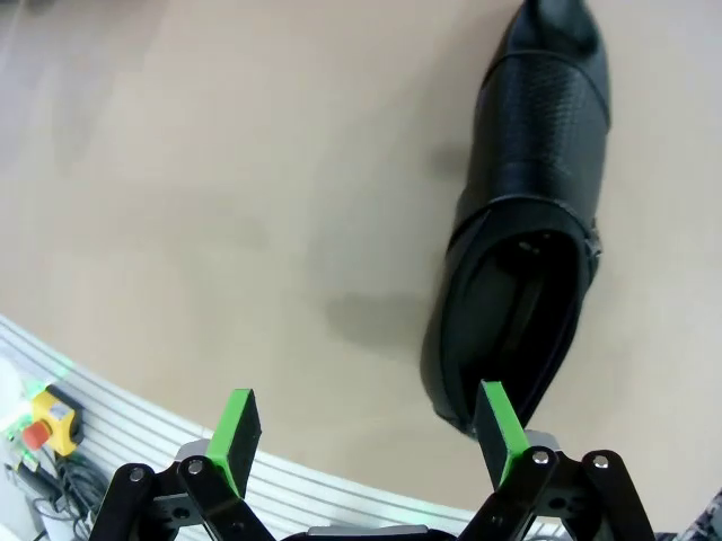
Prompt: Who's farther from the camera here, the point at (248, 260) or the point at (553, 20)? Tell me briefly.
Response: The point at (248, 260) is farther.

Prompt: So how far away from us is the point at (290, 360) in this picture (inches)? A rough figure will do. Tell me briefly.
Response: It's roughly 12 in from the lens.

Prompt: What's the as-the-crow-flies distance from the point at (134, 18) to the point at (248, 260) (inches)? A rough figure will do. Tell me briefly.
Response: About 9 in.

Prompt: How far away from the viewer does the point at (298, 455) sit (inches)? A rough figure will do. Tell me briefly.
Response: 12 in, roughly.

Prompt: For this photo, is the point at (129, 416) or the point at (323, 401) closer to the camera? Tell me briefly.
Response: The point at (323, 401) is closer.

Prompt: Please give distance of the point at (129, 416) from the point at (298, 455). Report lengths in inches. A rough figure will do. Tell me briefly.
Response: My estimate is 13 in.

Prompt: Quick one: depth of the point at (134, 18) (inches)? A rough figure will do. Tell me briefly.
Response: It's roughly 10 in from the lens.

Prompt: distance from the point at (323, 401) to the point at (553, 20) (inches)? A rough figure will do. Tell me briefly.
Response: Close to 12 in.

